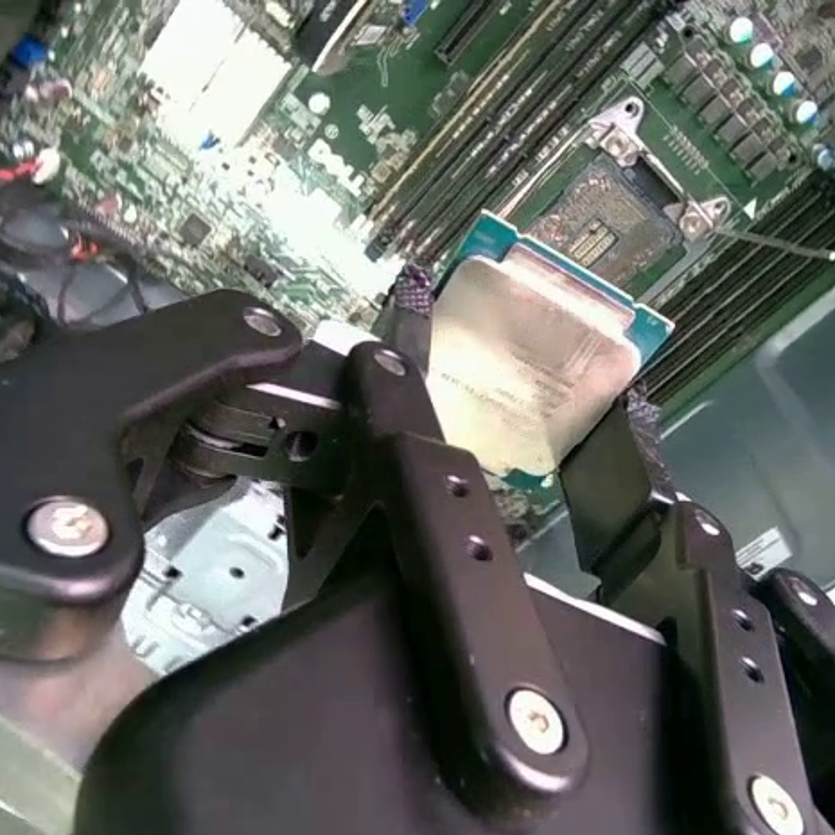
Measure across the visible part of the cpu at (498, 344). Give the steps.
Real size ~ 4.2 cm
Endpoints: (435, 303), (604, 412)
Size in pixels = sqrt((604 - 435)**2 + (412 - 303)**2) = 201 px
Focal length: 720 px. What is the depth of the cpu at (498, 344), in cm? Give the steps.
Depth = focal length * real size / size in pixels = 720 * 4.2 / 201 = 15.0 cm
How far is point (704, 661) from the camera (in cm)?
8.3
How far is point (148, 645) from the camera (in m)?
0.33
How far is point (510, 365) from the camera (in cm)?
14.5
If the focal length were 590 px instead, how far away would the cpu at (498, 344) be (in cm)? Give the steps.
Depth = focal length * real size / size in pixels = 590 * 4.2 / 201 = 12.3 cm
